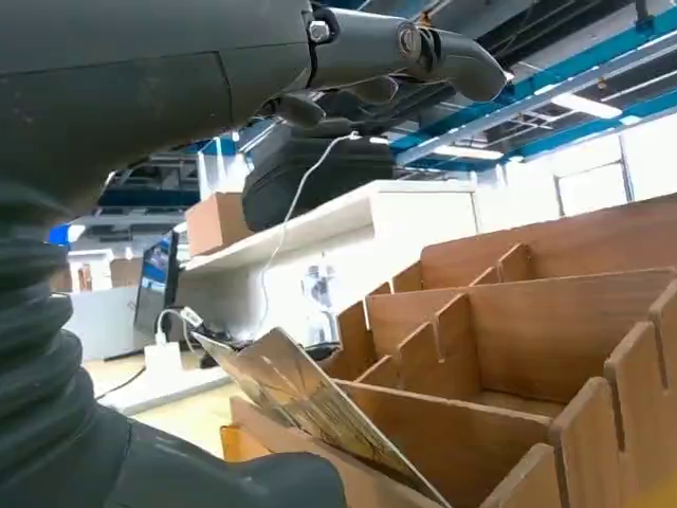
The estimated depth of the spot at pixel (426,365) from the camera is twenty-one centimetres.
Of the spot at pixel (366,316) and the spot at pixel (626,392), the one farther from the camera is the spot at pixel (366,316).
Of the spot at pixel (669,258) and the spot at pixel (349,356), the more distant from the viewpoint is the spot at pixel (349,356).
A straight line from the spot at pixel (349,356) to the spot at pixel (675,477) would be twenty centimetres long.
The spot at pixel (626,392) and the spot at pixel (426,365) are eleven centimetres apart.
